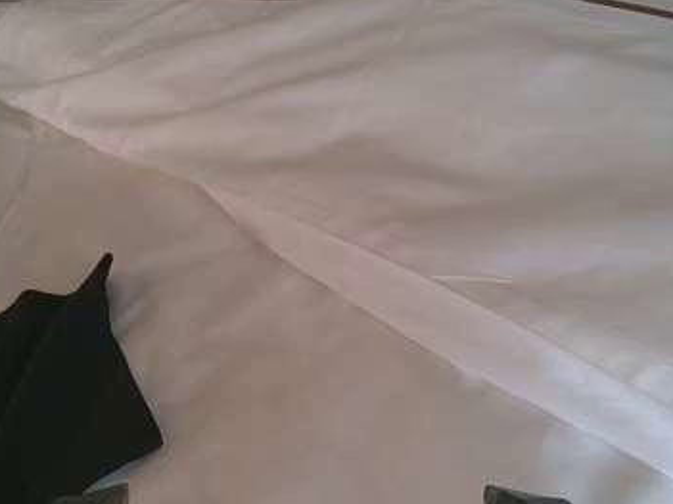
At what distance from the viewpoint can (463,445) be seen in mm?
288

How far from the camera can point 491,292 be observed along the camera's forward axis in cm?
30.9

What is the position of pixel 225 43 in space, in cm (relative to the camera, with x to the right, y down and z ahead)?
(-8.3, -15.2, 56.1)

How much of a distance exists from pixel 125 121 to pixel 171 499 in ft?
1.264

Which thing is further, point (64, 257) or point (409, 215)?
point (64, 257)

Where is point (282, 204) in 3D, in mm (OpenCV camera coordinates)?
(-30, -25, 410)

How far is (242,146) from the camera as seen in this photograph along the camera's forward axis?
483mm

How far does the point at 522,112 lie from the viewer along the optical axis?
373 millimetres

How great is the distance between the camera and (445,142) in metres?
0.386

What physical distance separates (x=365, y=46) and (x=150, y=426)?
26.0 centimetres

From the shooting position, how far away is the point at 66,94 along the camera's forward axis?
0.725m

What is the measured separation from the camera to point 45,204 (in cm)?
59.2

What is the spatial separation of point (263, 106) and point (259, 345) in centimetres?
17.5

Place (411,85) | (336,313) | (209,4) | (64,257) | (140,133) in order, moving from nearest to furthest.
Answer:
1. (336,313)
2. (411,85)
3. (64,257)
4. (140,133)
5. (209,4)

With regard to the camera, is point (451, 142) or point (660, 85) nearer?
point (660, 85)

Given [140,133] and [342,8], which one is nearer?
[342,8]

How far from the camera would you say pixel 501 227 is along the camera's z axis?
0.330 metres

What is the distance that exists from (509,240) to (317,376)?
0.105 metres

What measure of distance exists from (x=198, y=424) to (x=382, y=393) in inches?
3.62

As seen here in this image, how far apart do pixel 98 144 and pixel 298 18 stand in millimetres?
238

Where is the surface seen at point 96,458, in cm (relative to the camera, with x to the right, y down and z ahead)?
(-11.5, 9.9, 34.2)

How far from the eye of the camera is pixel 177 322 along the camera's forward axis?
41.9 centimetres

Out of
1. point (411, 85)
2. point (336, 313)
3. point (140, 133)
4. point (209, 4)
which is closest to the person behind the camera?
point (336, 313)
